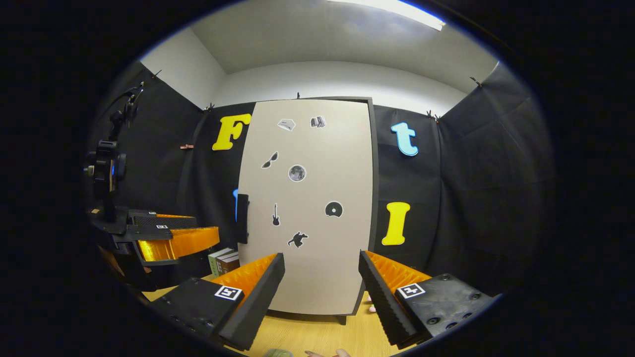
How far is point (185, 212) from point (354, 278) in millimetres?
1047

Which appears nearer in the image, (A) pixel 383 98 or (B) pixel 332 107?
(B) pixel 332 107

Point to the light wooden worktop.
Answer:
(322,337)

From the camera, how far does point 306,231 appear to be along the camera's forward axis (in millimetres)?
351

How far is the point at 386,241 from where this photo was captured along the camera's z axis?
797 mm

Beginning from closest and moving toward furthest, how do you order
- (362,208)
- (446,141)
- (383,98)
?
(362,208)
(446,141)
(383,98)

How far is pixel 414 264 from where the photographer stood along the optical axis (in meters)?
0.77

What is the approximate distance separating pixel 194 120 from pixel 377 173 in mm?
1310

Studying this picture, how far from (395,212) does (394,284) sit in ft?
2.76

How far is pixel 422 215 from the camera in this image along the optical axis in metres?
0.81

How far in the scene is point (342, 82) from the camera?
102.7 cm

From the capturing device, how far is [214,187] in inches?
30.85

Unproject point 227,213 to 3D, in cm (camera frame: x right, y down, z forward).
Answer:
(-50.3, 19.7, 75.6)

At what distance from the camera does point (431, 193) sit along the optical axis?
0.82 m

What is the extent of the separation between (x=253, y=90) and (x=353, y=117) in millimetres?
1144

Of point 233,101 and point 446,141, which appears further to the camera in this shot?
point 233,101

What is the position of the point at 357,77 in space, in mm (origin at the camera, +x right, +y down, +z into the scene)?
(327, -1001, 1029)

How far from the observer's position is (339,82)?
103.0 centimetres

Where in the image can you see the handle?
(242, 218)
